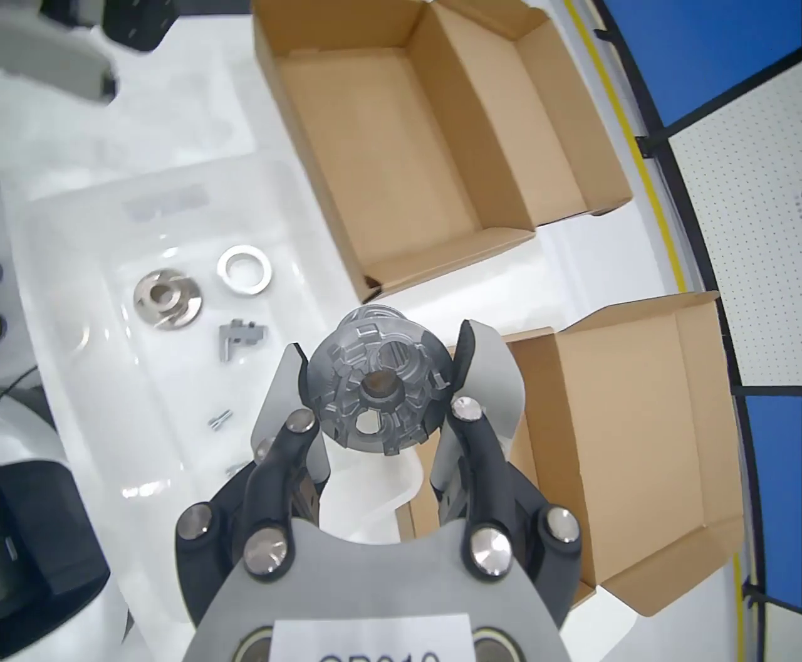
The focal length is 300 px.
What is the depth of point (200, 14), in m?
0.313
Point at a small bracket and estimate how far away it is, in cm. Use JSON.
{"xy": [241, 339], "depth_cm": 29.2}
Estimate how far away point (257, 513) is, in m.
0.064
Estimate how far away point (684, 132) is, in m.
1.089
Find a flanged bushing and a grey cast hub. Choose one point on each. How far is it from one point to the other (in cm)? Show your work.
Flanged bushing: pixel (168, 297), depth ≈ 26.7 cm
Grey cast hub: pixel (376, 392), depth ≈ 11.2 cm
Offset across the image ≈ 20.6 cm
Depth offset = 26.7 - 11.2 = 15.5 cm
Distance = √(offset across the image² + depth offset²) = √(20.6² + 15.5²) = 25.8 cm
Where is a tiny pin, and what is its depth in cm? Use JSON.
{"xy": [219, 419], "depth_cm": 27.8}
